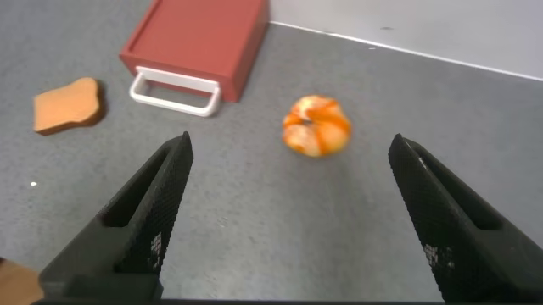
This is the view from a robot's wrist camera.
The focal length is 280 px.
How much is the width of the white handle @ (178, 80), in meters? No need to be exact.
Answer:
roughly 0.06 m
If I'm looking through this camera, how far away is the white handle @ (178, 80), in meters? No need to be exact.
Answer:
roughly 0.46 m
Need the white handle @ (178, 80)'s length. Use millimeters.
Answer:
roughly 155 mm
